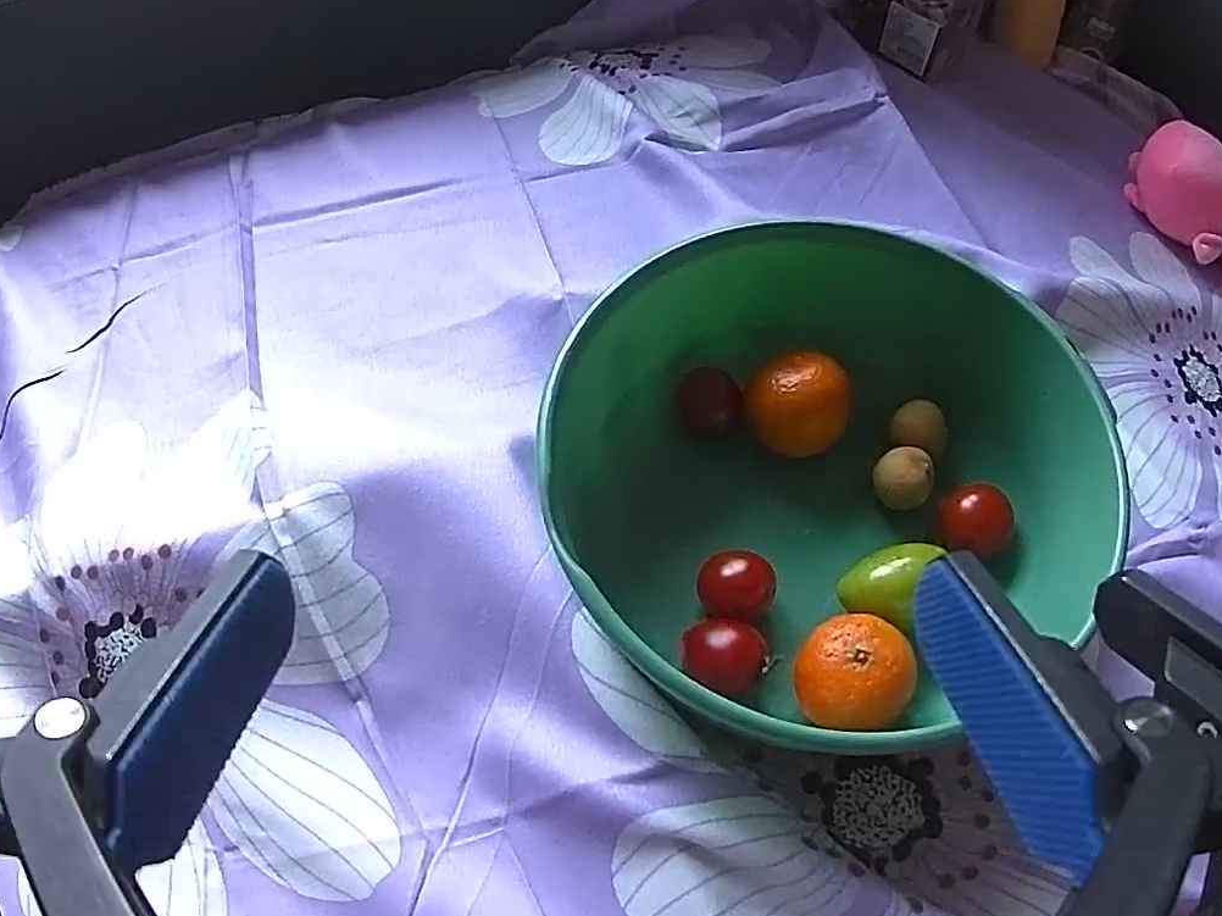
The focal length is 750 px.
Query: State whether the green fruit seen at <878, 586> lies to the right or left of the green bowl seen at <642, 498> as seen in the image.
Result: right
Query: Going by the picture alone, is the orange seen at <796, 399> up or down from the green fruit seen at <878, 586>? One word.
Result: up
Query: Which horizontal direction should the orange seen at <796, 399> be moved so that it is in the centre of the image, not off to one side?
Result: left
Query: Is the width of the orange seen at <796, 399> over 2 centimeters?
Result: yes
